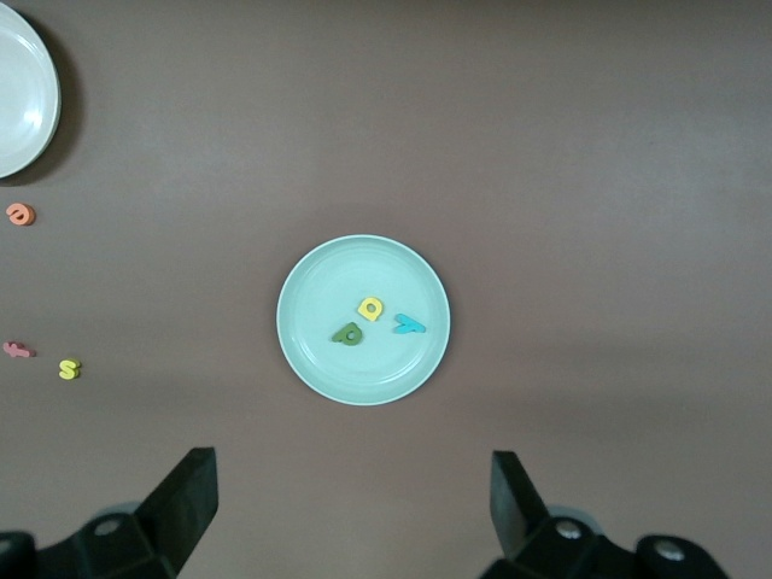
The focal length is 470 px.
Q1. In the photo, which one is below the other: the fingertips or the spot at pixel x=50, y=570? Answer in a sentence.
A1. In the photo, the spot at pixel x=50, y=570 is below the fingertips.

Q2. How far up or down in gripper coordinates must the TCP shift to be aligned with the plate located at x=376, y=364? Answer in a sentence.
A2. Shift 7.4 centimetres down.

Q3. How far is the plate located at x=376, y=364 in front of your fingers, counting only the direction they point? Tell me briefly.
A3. 39.0 centimetres from the fingertips.

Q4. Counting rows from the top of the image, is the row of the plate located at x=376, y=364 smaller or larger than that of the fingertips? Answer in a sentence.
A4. The row number is smaller for the plate located at x=376, y=364.

